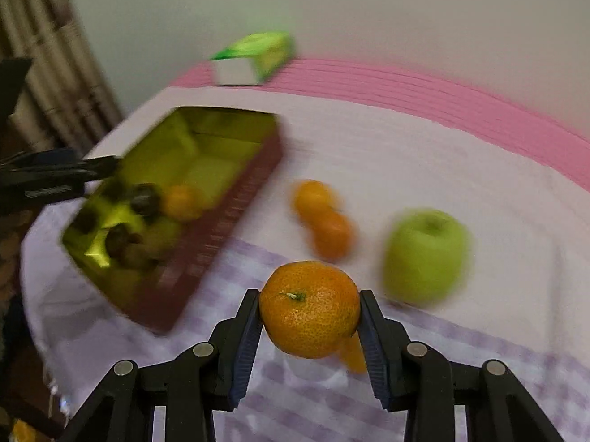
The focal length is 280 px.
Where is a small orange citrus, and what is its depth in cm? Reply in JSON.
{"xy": [308, 301], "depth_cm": 10.0}
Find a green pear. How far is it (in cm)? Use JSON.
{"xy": [428, 244], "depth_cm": 15.5}
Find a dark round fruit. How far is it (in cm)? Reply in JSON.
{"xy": [144, 202], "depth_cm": 26.0}
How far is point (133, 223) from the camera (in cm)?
27.1
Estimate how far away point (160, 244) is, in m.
0.231
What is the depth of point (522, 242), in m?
0.203
